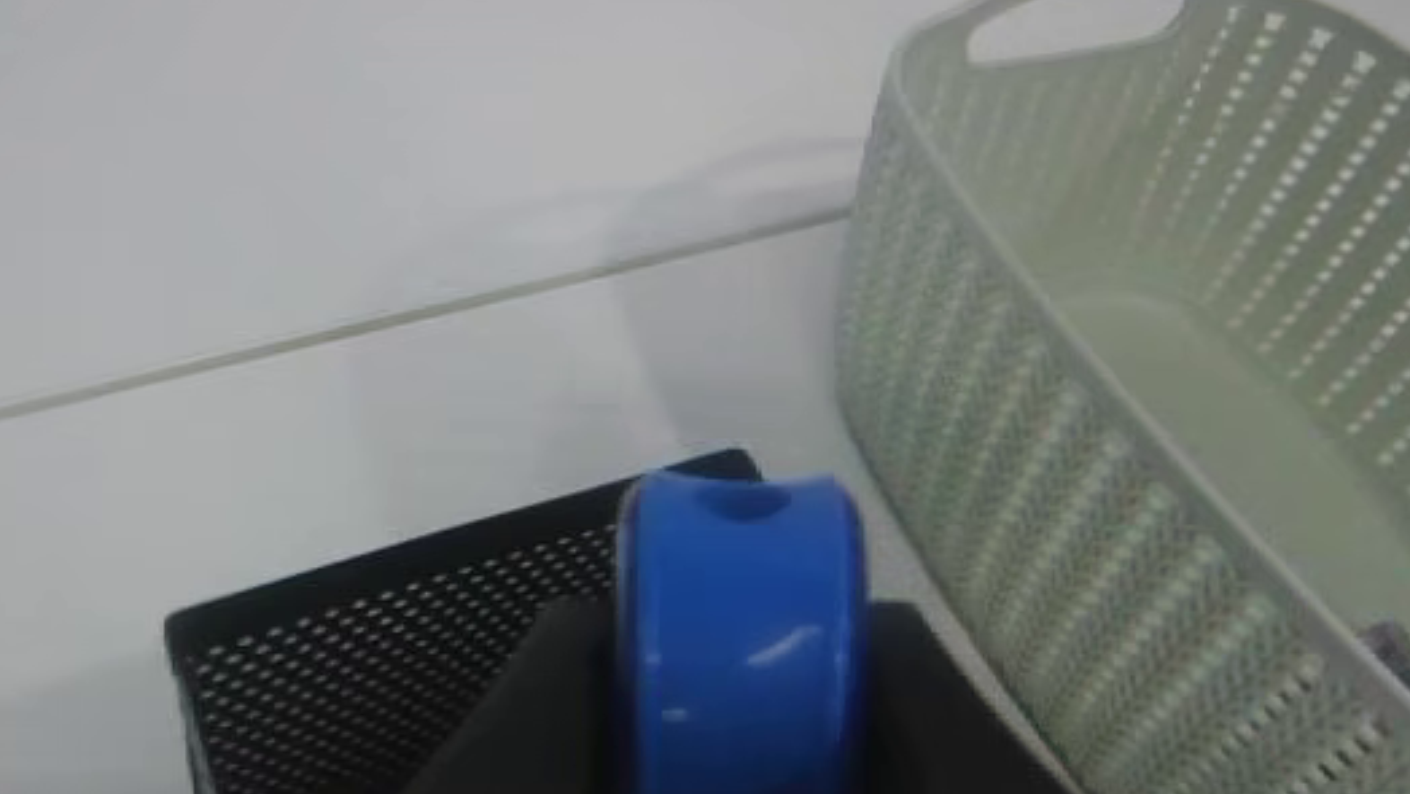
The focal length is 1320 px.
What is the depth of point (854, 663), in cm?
9.9
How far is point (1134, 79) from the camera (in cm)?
34.3
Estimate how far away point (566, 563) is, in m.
0.168
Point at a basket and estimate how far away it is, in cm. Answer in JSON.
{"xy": [1204, 321], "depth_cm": 38.2}
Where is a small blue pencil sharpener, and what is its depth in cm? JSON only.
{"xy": [744, 571], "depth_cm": 10.1}
